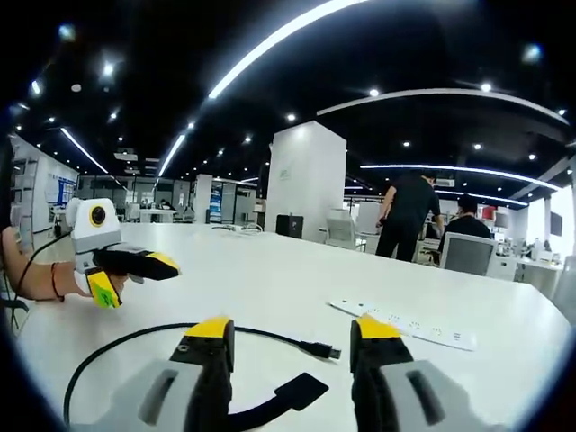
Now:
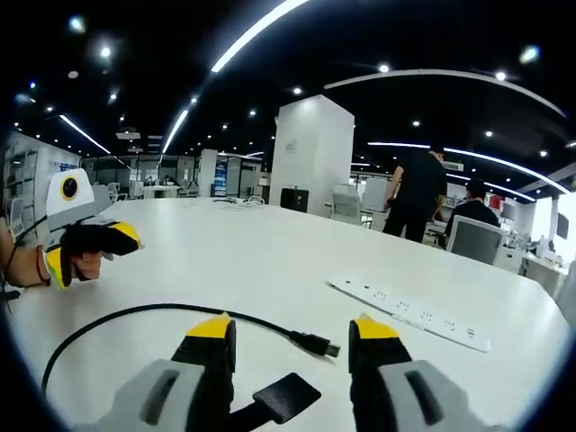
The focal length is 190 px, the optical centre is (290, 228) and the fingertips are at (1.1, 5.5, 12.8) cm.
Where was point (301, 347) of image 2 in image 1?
[307, 352]
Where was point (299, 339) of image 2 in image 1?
[306, 346]
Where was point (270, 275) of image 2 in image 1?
[275, 298]
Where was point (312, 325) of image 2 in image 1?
[314, 337]
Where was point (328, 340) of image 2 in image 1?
[331, 346]
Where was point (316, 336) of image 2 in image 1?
[320, 343]
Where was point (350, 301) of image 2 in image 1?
[347, 317]
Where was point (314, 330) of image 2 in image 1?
[317, 340]
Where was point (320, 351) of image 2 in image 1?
[324, 354]
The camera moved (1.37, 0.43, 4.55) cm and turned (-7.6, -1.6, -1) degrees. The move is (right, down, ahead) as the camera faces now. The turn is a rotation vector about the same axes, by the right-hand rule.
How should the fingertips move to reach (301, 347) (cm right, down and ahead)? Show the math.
Match in image 1: (307, 352)
Lens distortion: too large to triangulate
Depth ~ 16.3 cm
Right of the camera ~ 1.1 cm
Down from the camera ~ 11.9 cm
Offset = (right, down, depth) - fingertips = (1.1, 11.9, 16.3) - (1.1, 5.5, 12.8) = (0.0, 6.4, 3.5) cm
If I closed now, would that point be between the fingertips? no
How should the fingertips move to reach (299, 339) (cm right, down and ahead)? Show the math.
Match in image 1: (306, 346)
Lens distortion: too large to triangulate
Depth ~ 16.7 cm
Right of the camera ~ 0.9 cm
Down from the camera ~ 11.1 cm
Offset = (right, down, depth) - fingertips = (0.9, 11.1, 16.7) - (1.1, 5.5, 12.8) = (-0.2, 5.6, 3.9) cm
If I closed now, would that point be between the fingertips? no
